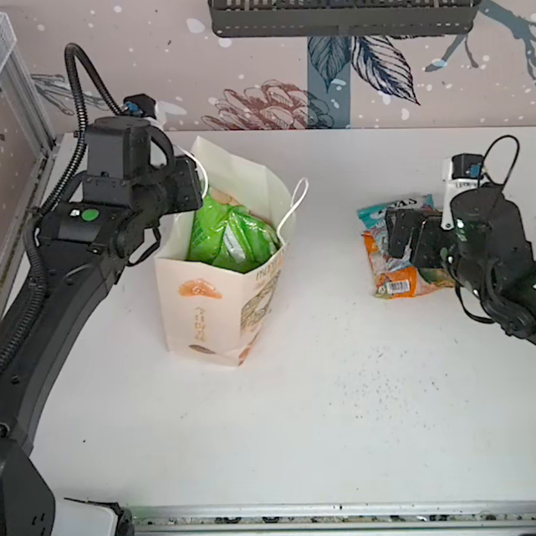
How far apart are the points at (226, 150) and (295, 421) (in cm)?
39.8
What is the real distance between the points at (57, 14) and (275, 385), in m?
0.730
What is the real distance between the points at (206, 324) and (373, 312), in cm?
29.4
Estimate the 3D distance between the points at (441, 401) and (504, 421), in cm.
9.3
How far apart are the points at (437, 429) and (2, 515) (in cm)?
61.8
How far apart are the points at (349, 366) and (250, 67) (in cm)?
57.2
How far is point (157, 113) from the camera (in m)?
0.737
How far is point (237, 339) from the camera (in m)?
0.848
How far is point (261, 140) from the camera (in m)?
1.256
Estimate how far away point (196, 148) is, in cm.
85.3
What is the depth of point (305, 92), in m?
1.199
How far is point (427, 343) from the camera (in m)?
0.946
